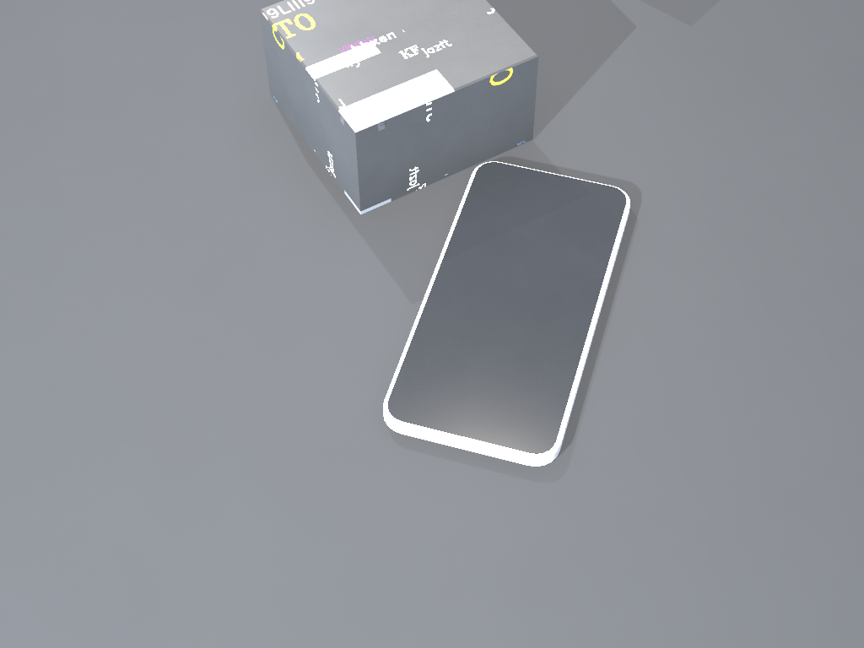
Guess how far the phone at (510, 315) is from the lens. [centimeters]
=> 64.2cm from the camera.
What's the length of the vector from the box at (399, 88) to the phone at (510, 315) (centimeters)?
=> Close to 11.5cm.
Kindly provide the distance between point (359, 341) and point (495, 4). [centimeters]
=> About 23.3cm, straight-line.
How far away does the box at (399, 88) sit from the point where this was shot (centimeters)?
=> Approximately 66.1cm.
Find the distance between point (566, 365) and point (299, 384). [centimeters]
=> It comes to 11.5cm.
